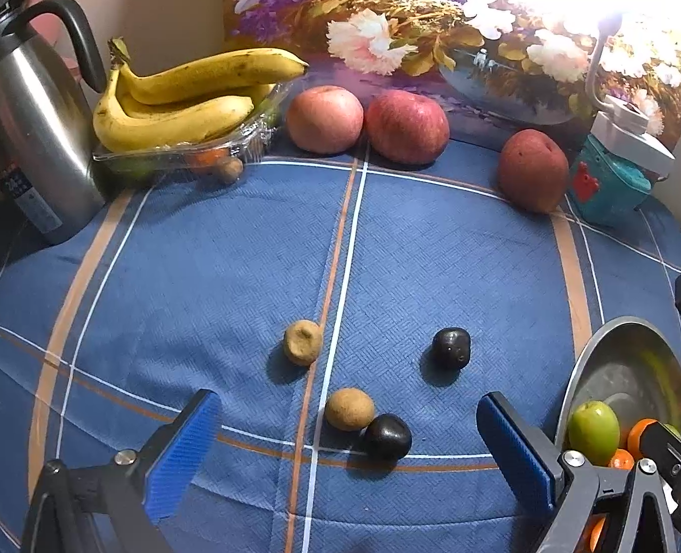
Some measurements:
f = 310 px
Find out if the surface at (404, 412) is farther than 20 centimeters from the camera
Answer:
no
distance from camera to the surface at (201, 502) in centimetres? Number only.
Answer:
13.3
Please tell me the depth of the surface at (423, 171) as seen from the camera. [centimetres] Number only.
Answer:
27.4
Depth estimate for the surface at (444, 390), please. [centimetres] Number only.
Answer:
17.7
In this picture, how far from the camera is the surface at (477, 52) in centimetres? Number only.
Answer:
22.7
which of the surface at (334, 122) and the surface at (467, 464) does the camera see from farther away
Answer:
surface at (334, 122)
